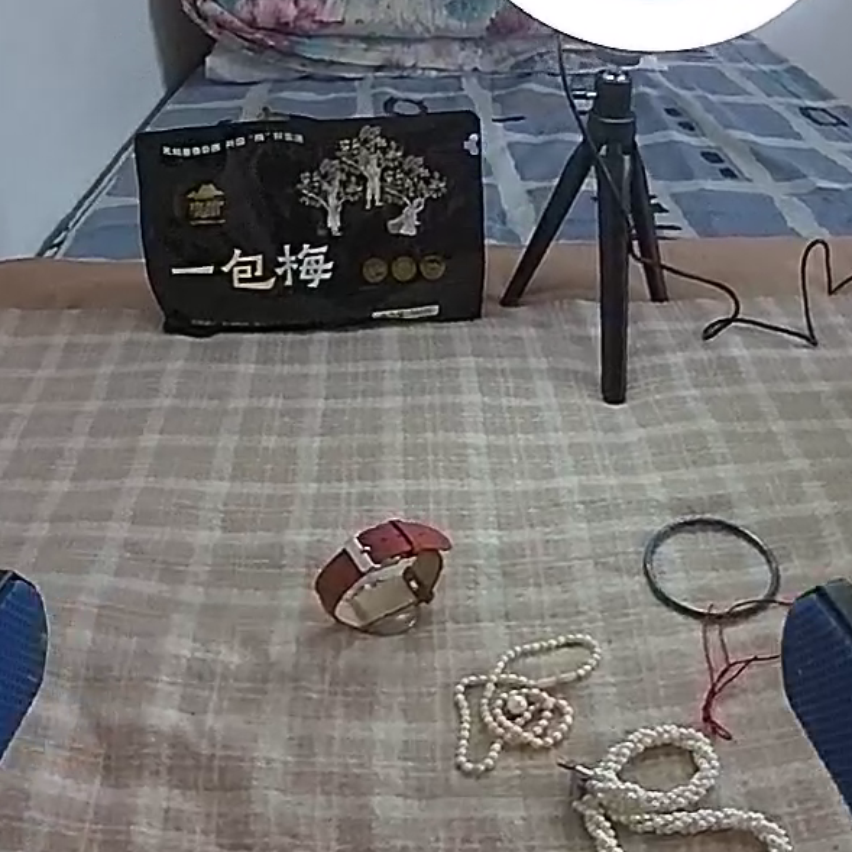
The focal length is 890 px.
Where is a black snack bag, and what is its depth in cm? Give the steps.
Pixel: (274, 223)
Edges: (141, 228), (482, 212)
Size in pixels = sqrt((482 - 141)^2 + (228 - 212)^2) = 341 px
Real size ≈ 23.4 cm
Distance = focal length * real size / size in pixels = 890 * 23.4 / 341 = 61.1 cm
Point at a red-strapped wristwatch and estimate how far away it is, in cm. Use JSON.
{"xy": [379, 582], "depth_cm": 40.1}
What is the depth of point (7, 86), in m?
0.734
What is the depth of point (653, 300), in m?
0.652
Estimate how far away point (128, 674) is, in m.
0.369
